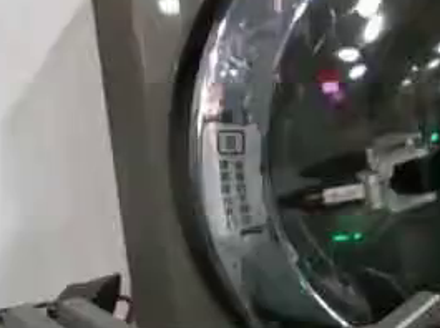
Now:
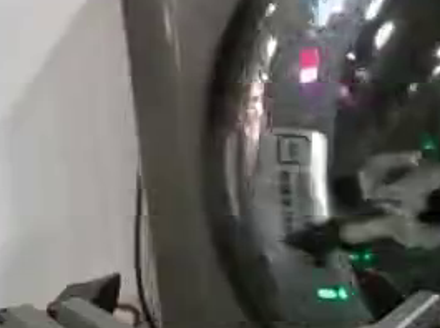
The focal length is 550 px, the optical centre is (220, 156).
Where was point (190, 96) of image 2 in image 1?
[155, 97]
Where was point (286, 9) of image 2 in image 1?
[244, 14]
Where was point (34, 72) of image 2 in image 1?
[32, 71]
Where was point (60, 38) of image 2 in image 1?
[57, 39]
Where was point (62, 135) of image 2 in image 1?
[59, 132]
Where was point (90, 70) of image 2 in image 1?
[86, 69]
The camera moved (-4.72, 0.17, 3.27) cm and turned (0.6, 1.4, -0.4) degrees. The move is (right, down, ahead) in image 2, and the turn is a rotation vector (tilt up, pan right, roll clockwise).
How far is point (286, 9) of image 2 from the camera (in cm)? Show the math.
Match in image 1: (244, 14)
Lens distortion: small
With the camera's turn undone = (244, 14) rotated by (-0.6, -1.4, 0.4) degrees = (231, 20)
Shift in x = 231 - 286 = -55 px
Pixels from centre = 231 - 220 = 11 px
Depth = (focal length * move right - pixels from centre * move ahead) / shift = (550 * (-4.72) - 11 * 3.27) / (-55) = (-2596 - 35.97) / (-55) = -2631.97 / (-55) = 47.9 cm
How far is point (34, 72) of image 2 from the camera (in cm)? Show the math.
Match in image 1: (32, 71)
Lens distortion: small
With the camera's turn undone = (32, 71) rotated by (-0.6, -1.4, 0.4) degrees = (18, 75)
Shift in x = 18 - 34 = -16 px
Pixels from centre = 18 - 220 = -202 px
Depth = (focal length * move right - pixels from centre * move ahead) / shift = (550 * (-4.72) - (-202) * 3.27) / (-16) = (-2596 - (-660.54)) / (-16) = -1935.46 / (-16) = 121.0 cm
